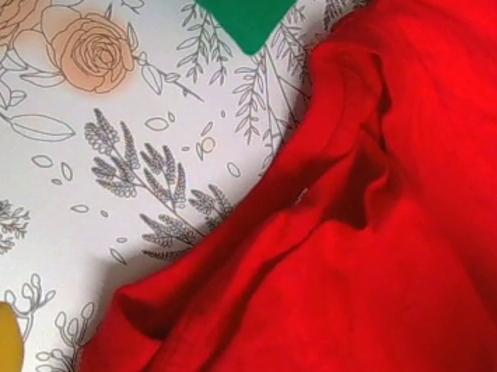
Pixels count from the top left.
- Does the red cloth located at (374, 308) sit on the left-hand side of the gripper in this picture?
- No.
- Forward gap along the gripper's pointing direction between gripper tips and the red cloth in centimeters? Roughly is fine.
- Approx. 13 cm.
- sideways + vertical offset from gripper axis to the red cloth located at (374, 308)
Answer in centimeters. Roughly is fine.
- 4 cm to the right; 12 cm down.
